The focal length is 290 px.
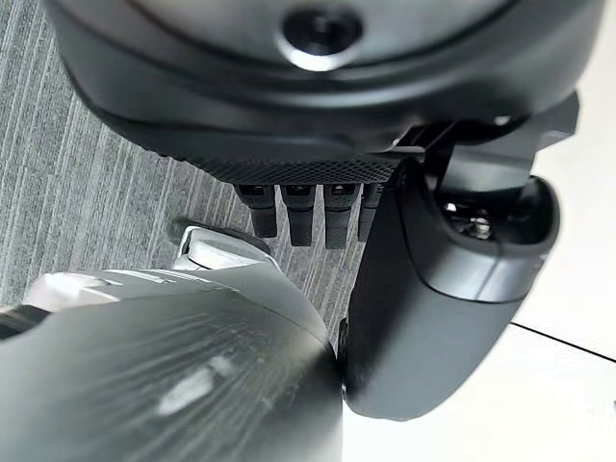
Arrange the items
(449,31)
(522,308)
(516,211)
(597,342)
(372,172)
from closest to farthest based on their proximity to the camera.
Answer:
(449,31), (516,211), (372,172), (597,342), (522,308)

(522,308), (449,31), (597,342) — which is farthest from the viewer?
(522,308)

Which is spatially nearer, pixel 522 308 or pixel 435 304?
pixel 435 304

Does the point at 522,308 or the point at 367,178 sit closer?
the point at 367,178

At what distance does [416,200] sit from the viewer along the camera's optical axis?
62mm

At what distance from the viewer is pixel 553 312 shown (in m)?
0.31

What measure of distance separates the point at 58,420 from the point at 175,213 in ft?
1.70

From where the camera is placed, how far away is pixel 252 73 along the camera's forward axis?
47 mm

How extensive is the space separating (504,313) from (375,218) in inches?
1.44

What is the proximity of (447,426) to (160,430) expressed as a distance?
444 mm

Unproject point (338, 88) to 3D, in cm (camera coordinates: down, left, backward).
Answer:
(-2.6, -0.3, -4.9)

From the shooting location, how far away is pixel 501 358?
352 mm

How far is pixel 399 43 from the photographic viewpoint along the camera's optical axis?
43mm

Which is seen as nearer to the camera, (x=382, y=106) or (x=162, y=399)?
(x=382, y=106)

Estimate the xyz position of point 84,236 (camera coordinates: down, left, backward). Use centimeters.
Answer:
(-1.1, 39.9, -49.1)

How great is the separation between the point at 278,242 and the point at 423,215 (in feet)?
1.76

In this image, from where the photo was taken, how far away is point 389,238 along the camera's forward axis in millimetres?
70

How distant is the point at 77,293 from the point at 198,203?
1.527ft

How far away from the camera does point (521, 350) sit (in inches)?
13.12

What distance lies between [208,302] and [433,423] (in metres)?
0.44

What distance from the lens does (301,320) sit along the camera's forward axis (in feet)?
0.42

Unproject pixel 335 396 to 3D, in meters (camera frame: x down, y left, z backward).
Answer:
(0.057, -0.005, -0.109)

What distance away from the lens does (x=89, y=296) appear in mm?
94
